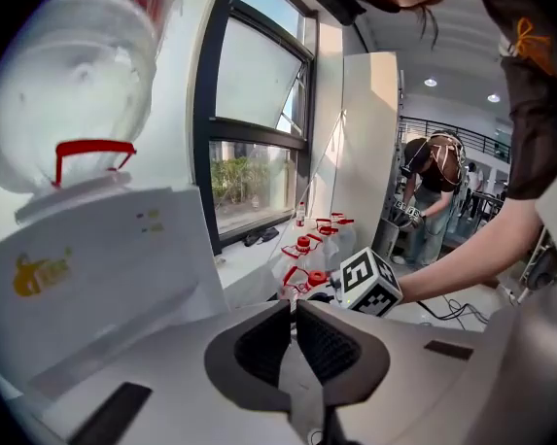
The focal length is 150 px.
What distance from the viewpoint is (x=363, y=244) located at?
1.13 metres

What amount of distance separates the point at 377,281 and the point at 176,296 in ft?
0.77

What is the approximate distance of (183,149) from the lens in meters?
0.60

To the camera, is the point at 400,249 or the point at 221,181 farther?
the point at 400,249

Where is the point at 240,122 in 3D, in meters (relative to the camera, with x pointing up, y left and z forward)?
(0.543, 0.213, 0.712)

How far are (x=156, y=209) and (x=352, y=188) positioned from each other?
3.982 ft

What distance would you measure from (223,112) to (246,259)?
0.82m

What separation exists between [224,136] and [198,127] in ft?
0.46

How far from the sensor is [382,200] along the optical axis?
0.93 metres

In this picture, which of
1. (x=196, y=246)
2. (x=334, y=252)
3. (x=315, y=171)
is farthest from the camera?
(x=315, y=171)

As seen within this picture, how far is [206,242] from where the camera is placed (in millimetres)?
155

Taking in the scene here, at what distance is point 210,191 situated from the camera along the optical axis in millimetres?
701

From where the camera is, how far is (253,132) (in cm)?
79.4

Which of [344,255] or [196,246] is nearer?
[196,246]

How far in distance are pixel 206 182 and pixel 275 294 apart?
781mm

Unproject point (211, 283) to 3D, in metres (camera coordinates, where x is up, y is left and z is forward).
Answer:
(-0.076, 0.086, 0.171)

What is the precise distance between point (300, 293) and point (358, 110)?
125.9 cm

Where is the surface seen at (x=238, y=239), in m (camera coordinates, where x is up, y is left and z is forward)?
(-0.113, 0.267, 0.965)

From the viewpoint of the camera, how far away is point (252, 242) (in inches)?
37.29

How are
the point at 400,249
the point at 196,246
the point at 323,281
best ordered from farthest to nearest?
the point at 400,249 > the point at 323,281 > the point at 196,246

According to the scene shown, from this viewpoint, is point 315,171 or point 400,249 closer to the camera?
point 315,171

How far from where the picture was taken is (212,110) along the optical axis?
581mm

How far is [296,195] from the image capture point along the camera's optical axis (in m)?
1.41
